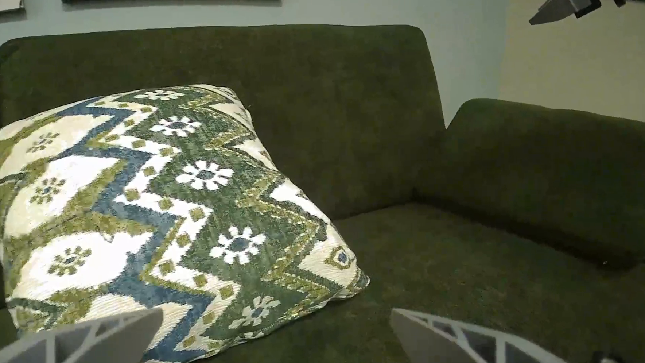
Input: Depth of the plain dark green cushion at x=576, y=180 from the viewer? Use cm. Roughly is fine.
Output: Close to 54 cm.
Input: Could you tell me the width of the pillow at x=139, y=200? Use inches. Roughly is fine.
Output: Looks like 13 in.
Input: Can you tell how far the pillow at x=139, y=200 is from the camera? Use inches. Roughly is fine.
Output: Around 14 in.
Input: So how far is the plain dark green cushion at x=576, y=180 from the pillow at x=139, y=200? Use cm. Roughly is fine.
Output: 68 cm or so.
